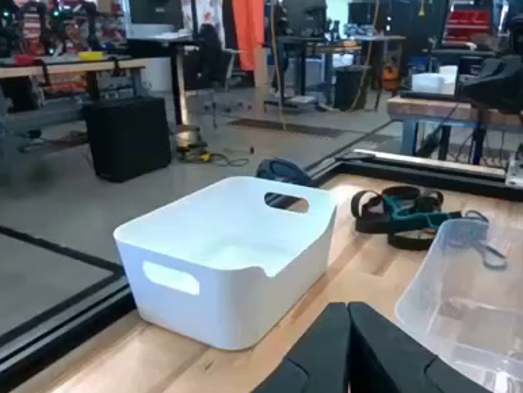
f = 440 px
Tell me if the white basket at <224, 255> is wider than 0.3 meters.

no

